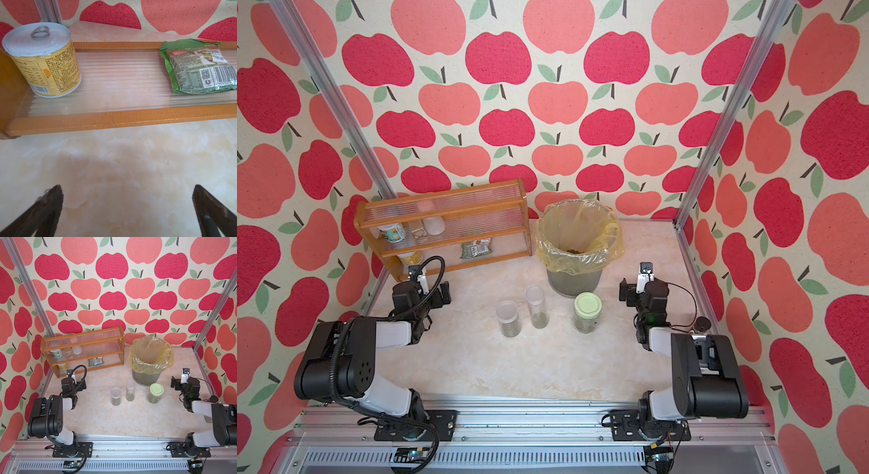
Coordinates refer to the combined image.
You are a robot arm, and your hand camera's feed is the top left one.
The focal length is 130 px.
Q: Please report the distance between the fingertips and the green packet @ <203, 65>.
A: Distance is 0.203 meters.
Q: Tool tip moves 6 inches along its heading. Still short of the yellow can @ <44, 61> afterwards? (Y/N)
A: N
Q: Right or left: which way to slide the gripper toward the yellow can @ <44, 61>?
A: It's left for the yellow can @ <44, 61>.
